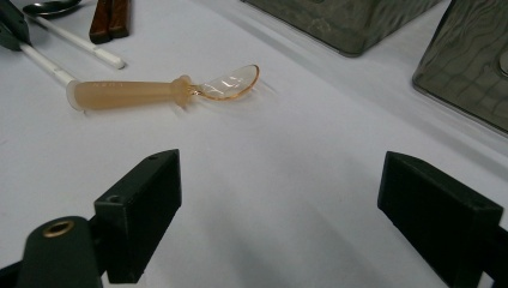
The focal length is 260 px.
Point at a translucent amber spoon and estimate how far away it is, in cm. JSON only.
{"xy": [104, 94], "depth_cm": 17.4}
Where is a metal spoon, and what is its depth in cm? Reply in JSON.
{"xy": [34, 15], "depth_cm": 26.6}
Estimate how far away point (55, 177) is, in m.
0.154
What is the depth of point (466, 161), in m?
0.140
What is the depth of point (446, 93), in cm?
16.1
